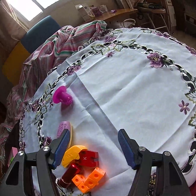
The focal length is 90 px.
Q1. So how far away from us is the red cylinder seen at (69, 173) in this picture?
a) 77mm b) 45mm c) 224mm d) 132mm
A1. d

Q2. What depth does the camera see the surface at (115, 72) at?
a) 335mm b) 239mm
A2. b

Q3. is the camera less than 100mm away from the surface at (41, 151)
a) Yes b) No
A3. a

